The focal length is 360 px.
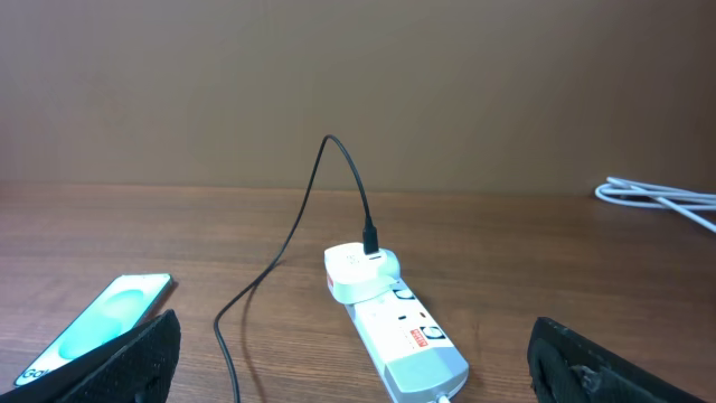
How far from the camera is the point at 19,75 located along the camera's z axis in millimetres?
641

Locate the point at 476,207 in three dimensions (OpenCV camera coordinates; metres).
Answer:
(0.193, 0.012, 0.577)

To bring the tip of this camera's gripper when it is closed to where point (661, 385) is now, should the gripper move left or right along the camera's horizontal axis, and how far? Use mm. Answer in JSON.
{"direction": "right", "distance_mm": 52}

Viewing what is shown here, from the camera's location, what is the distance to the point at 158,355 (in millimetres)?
85

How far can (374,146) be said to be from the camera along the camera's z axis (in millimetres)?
617

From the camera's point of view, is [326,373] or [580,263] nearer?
[326,373]

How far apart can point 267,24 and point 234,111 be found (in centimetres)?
15.4

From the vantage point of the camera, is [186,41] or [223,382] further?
[186,41]

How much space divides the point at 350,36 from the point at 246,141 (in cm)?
25.3

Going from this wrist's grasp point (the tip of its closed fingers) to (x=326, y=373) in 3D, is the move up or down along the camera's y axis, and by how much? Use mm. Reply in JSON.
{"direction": "down", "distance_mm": 111}

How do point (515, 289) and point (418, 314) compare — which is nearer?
point (418, 314)

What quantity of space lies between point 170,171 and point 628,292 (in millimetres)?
727

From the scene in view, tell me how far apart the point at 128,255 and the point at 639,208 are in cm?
74.7

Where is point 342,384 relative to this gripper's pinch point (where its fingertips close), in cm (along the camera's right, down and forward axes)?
(-0.9, 11.5, 20.0)

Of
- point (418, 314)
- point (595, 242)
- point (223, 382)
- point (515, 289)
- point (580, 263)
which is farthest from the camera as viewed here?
point (595, 242)

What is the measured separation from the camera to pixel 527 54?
0.527m

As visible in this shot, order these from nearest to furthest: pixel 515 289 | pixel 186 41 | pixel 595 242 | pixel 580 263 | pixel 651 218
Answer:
pixel 515 289 < pixel 580 263 < pixel 595 242 < pixel 651 218 < pixel 186 41

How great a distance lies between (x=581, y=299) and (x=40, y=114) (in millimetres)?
911

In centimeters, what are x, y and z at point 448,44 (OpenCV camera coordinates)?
(13.9, -23.1, 53.5)

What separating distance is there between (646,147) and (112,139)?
3.002 feet

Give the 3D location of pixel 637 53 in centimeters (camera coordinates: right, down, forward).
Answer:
(40.0, -20.8, 50.9)

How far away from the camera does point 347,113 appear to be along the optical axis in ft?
1.963

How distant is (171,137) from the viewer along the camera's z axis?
65.6 centimetres

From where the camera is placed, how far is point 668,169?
0.572m

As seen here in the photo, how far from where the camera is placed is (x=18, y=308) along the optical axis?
38.9 centimetres

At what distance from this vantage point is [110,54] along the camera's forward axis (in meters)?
0.603

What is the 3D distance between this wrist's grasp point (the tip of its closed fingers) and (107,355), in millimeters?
54
